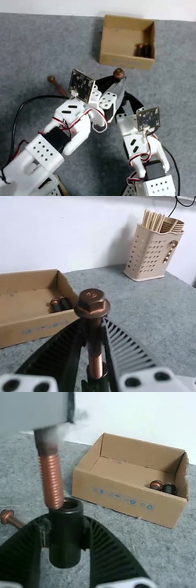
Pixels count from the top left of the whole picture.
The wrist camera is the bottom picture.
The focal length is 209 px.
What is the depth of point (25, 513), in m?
0.291
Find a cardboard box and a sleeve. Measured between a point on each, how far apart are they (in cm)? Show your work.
Cardboard box: pixel (127, 499), depth ≈ 28.5 cm
Sleeve: pixel (64, 549), depth ≈ 11.1 cm
Gap in the image plane ≈ 7.6 cm
Depth gap = 28.5 − 11.1 = 17.4 cm
Straight-line distance = √(gap in the image plane² + depth gap²) = √(7.6² + 17.4²) = 19.0 cm
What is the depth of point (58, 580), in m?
0.215
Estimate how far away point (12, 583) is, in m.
0.074
